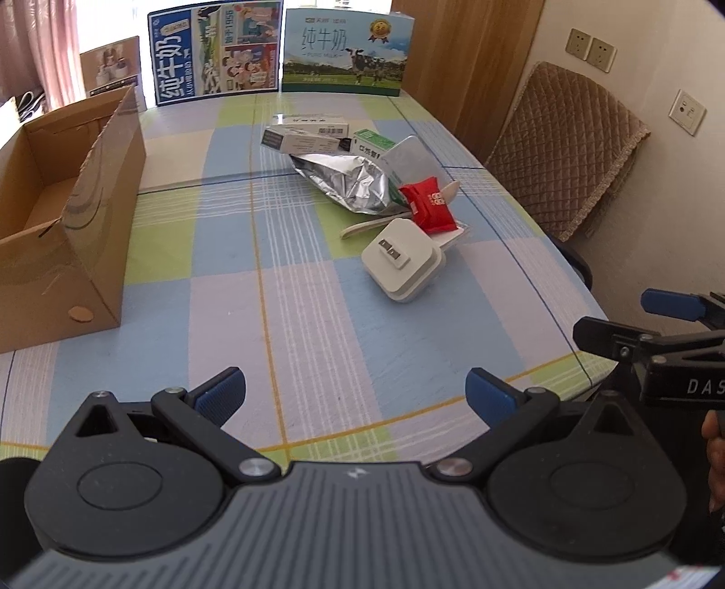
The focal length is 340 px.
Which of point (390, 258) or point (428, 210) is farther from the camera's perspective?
point (428, 210)

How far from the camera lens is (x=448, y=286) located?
0.34m

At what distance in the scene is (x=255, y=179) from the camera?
1.385 feet

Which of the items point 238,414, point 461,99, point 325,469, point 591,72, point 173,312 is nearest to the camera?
point 325,469

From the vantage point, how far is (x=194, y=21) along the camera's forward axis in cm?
44.4

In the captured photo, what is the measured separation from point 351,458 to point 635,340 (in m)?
0.20

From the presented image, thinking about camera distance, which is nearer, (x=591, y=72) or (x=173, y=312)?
(x=173, y=312)

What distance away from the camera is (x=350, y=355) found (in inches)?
10.81

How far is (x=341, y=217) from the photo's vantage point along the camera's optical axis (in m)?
0.39

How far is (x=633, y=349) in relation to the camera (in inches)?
4.57

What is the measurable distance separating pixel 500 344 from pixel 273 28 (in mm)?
684

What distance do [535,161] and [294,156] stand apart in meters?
0.76

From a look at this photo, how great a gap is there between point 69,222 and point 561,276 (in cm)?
50.7

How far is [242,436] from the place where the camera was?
0.716 ft

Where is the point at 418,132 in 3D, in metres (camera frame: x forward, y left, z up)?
(0.575, -0.115, 0.289)

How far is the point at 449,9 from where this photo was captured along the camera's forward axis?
640 mm

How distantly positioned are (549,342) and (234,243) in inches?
13.65

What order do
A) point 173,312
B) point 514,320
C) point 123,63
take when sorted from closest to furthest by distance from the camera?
point 173,312
point 514,320
point 123,63

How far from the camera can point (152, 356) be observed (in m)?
0.24

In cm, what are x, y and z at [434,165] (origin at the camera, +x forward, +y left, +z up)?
(35.9, -8.8, 14.0)

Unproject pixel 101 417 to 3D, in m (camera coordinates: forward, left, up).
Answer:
(0.067, 0.069, -0.035)

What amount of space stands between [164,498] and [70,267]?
0.769 feet

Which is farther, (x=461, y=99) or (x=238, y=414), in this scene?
(x=461, y=99)
